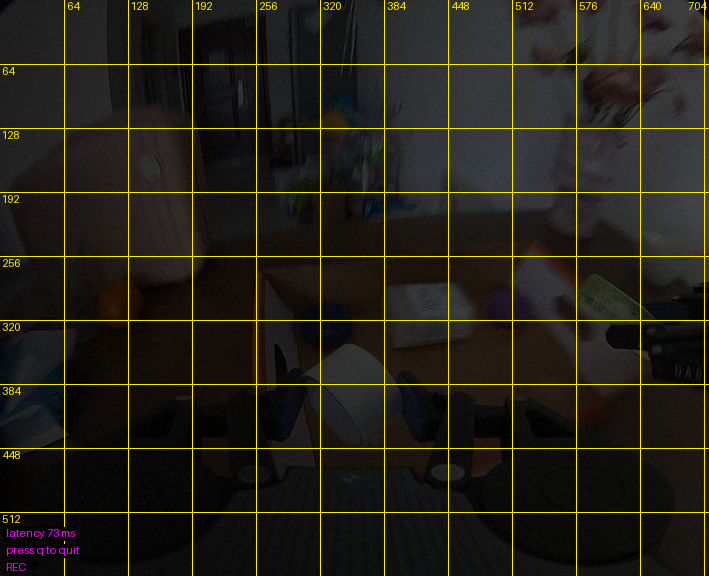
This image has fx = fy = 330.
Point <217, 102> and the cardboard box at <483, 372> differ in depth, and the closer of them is the cardboard box at <483, 372>.
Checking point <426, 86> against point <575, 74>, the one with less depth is point <575, 74>.
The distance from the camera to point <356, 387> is 4.8 inches.
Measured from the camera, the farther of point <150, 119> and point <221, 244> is point <221, 244>.
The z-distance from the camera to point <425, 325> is 11.8 inches.
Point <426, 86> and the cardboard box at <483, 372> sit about 63.4 inches from each other.
